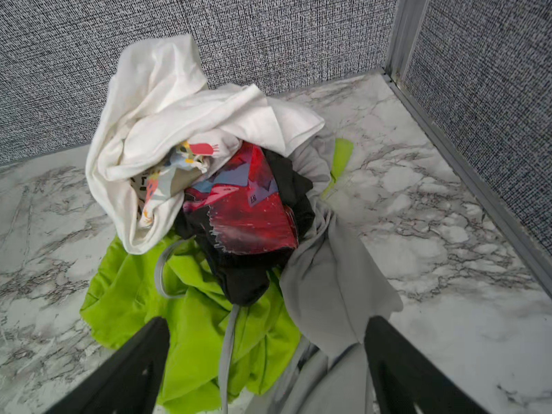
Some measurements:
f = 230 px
After a horizontal flip of this frame, like a selfie preview, where would the cloth at column 163, row 109 appear: left or right?

Right.

Suppose someone pokes the cloth at column 163, row 109 so it slides right in the picture; does it go away from the centre or toward the centre of the frame?

Toward the centre.

